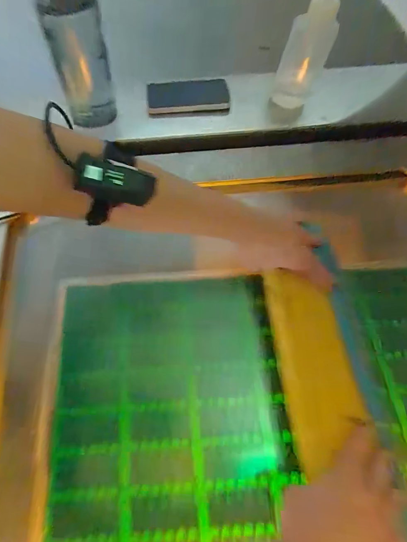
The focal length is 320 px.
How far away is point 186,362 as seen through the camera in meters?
0.471

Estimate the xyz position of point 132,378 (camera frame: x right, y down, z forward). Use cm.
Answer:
(-10.3, 14.7, 45.5)

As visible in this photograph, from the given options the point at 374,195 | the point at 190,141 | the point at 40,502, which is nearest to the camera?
the point at 40,502

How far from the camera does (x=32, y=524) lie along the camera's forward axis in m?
0.373

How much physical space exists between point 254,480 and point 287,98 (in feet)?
2.052

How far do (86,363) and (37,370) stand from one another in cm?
6.9

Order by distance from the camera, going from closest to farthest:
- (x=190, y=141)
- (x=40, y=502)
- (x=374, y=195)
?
1. (x=40, y=502)
2. (x=190, y=141)
3. (x=374, y=195)

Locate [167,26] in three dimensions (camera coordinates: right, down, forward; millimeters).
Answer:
(-79, -534, 647)

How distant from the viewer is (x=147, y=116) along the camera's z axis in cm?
59.7

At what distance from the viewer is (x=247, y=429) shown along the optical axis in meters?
0.436

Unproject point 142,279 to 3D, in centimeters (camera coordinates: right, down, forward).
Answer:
(-10.0, 1.0, 50.2)

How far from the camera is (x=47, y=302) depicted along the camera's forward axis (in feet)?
1.516

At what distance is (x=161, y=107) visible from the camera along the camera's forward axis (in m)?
0.581

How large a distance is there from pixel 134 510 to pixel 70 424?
12.4 centimetres

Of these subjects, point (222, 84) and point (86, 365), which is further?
point (222, 84)

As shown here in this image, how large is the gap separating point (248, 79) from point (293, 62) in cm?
9.5

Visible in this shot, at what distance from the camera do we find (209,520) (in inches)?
15.54

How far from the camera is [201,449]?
1.393ft

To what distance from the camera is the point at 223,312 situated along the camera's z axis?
49.3cm

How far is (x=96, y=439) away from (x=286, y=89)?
2.199 ft

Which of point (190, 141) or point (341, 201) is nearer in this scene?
point (190, 141)

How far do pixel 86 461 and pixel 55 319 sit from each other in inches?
7.38

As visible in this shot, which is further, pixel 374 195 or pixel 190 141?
pixel 374 195
